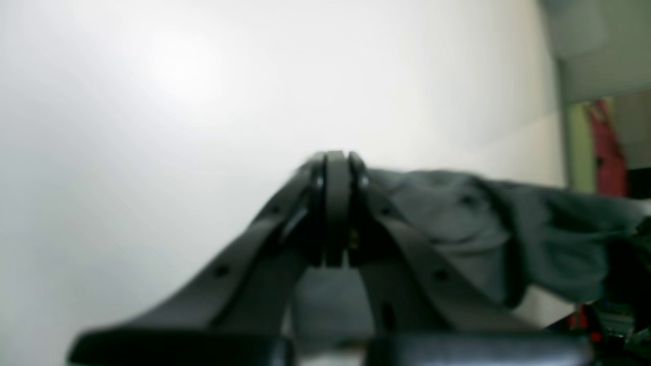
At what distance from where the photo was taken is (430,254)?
7.1 cm

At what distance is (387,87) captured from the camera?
231mm

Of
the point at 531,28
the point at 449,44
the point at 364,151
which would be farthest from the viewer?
the point at 531,28

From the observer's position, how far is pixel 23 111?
0.103 metres

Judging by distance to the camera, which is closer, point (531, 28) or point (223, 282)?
point (223, 282)

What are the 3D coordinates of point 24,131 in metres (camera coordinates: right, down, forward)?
(-0.116, -0.021, 0.102)

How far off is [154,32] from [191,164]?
66mm

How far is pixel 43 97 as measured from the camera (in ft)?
0.349

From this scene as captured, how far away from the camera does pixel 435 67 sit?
0.281 metres

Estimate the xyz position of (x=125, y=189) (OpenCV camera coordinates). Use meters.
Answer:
(-0.089, 0.001, 0.119)

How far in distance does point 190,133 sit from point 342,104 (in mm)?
104

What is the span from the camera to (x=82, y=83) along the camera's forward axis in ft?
0.374

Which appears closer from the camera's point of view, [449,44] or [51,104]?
[51,104]

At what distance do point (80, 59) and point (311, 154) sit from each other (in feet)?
0.384

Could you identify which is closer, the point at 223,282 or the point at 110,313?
the point at 223,282

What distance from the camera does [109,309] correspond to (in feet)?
0.364

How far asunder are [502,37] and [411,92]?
26.5 cm

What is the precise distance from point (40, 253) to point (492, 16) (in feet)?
1.677

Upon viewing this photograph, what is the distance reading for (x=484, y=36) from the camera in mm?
360

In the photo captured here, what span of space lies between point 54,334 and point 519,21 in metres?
0.630

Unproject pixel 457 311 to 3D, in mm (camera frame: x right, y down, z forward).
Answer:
(25, 25, 54)

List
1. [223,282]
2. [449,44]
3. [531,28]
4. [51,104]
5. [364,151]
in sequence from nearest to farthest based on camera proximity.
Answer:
[223,282] < [51,104] < [364,151] < [449,44] < [531,28]

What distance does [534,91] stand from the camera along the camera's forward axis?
17.98 inches
